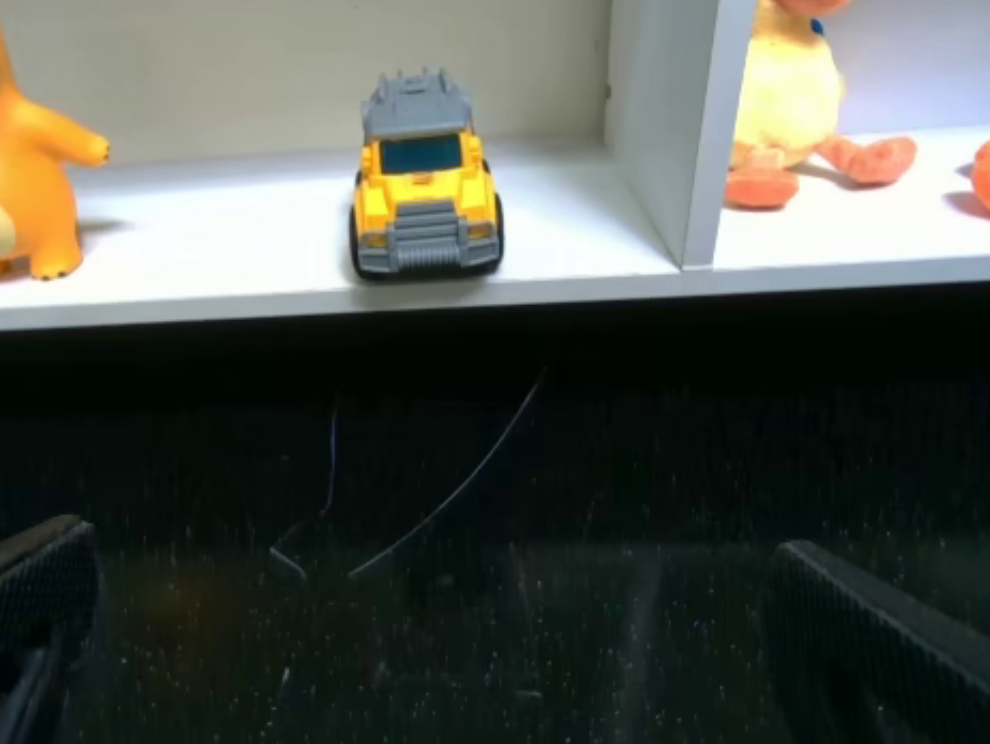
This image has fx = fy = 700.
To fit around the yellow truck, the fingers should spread 5.3 cm.
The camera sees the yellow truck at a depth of 27.1 cm.
